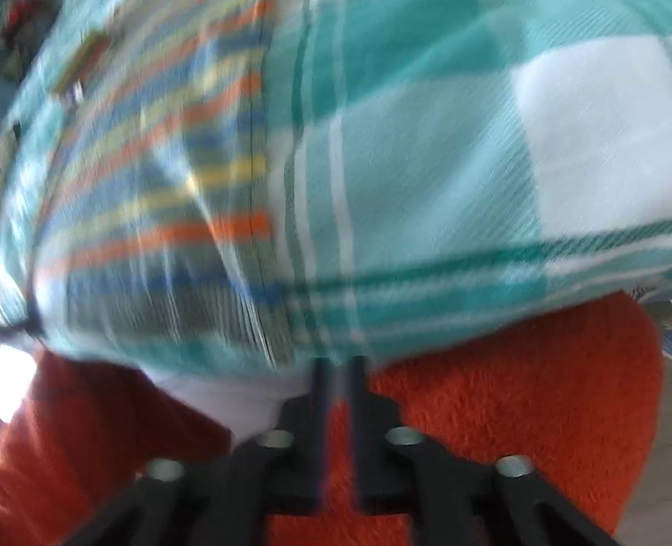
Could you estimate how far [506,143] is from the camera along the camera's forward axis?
0.422ft

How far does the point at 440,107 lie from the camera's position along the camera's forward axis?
145 mm

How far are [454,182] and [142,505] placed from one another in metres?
0.151

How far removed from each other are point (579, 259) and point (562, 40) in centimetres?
10.4

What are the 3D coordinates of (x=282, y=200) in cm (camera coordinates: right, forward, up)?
(-2.7, 17.8, 3.7)

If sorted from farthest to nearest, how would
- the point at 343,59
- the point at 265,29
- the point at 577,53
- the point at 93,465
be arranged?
the point at 93,465 → the point at 265,29 → the point at 343,59 → the point at 577,53

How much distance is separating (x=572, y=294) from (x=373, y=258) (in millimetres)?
89

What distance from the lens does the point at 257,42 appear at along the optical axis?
0.207 meters

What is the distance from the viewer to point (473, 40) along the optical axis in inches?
5.52

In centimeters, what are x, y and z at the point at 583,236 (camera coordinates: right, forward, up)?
(9.4, 11.1, 1.4)

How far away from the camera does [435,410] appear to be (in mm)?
158

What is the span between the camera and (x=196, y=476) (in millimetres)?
68

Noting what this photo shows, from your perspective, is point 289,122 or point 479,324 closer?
point 479,324

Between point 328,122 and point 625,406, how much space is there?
0.213 m

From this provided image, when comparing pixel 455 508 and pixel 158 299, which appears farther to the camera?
pixel 158 299

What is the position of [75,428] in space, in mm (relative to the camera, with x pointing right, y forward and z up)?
(-314, 311, -186)

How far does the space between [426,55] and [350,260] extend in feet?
0.368

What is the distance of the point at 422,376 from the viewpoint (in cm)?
17.1

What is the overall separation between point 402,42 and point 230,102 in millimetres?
113

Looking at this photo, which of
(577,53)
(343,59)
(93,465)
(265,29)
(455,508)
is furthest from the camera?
(93,465)

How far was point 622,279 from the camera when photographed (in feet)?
0.373

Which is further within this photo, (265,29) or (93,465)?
(93,465)

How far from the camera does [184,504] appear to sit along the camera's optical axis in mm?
60
